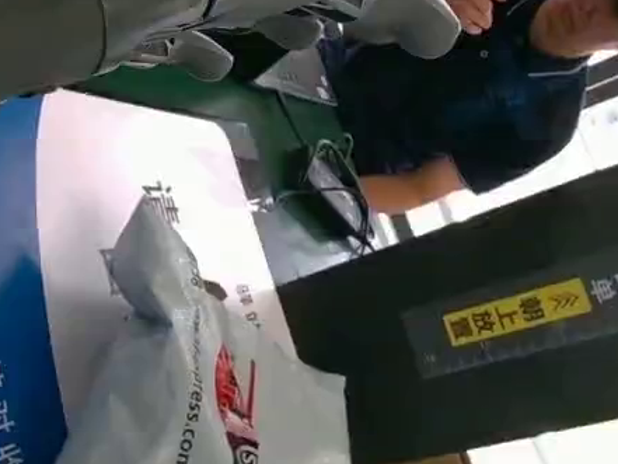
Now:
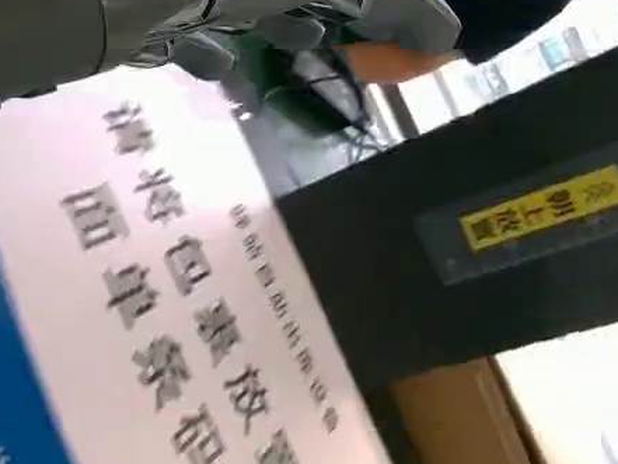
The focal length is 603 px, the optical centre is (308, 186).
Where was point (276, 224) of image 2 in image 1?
[276, 307]
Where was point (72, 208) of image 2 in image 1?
[105, 260]
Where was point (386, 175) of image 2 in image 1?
[380, 270]
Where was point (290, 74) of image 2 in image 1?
[303, 180]
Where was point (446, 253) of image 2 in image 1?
[427, 348]
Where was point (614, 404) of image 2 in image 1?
out of view
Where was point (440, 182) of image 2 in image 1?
[426, 282]
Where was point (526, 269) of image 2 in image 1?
[499, 368]
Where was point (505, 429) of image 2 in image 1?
out of view
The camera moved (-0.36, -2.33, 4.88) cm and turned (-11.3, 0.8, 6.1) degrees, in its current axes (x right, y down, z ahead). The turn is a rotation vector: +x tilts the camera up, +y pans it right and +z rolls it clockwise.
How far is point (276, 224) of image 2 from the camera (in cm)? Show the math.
In image 1: (276, 307)
Lens distortion: small
Corrected for the turn = (276, 307) rotated by (11.3, -0.8, -6.1) degrees = (275, 190)
Disparity in y = 190 - 224 = -34 px
Pixels from centre = 190 - 186 = 4 px
Depth = (focal length * move down - pixels from centre * move ahead) / disparity = (603 * (-2.33) - 4 * 4.88) / (-34) = (-1404.99 - 19.52) / (-34) = -1424.51 / (-34) = 41.9 cm
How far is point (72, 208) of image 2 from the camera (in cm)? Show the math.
In image 1: (105, 260)
Lens distortion: small
Corrected for the turn = (105, 260) rotated by (11.3, -0.8, -6.1) degrees = (100, 162)
Disparity in y = 162 - 208 = -46 px
Pixels from centre = 162 - 186 = -24 px
Depth = (focal length * move down - pixels from centre * move ahead) / disparity = (603 * (-2.33) - (-24) * 4.88) / (-46) = (-1404.99 - (-117.12)) / (-46) = -1287.87 / (-46) = 28.0 cm
